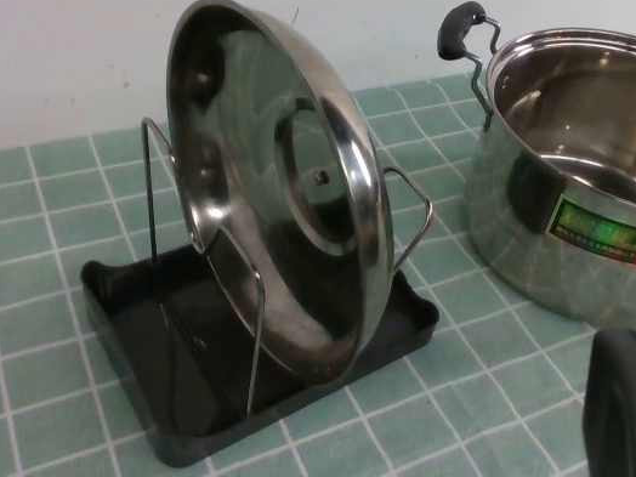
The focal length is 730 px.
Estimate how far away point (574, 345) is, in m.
0.545
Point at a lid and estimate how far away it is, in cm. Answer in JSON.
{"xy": [276, 160], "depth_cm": 44.8}
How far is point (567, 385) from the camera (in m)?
0.516
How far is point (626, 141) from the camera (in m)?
0.657
